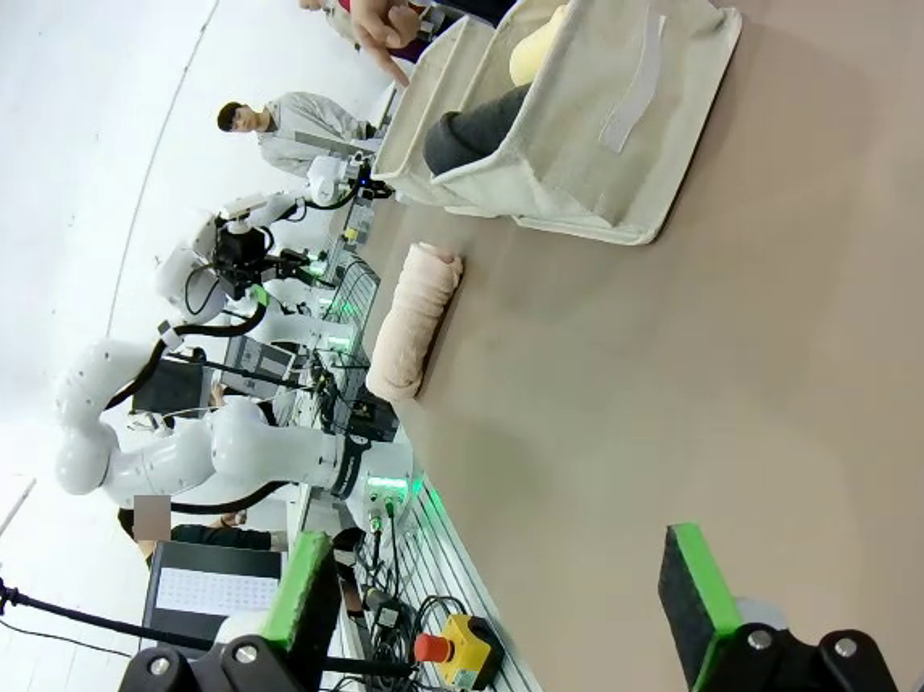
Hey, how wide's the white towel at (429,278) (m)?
0.069 meters

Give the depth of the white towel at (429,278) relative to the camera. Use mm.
743 millimeters

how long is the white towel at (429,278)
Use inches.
8.4 inches

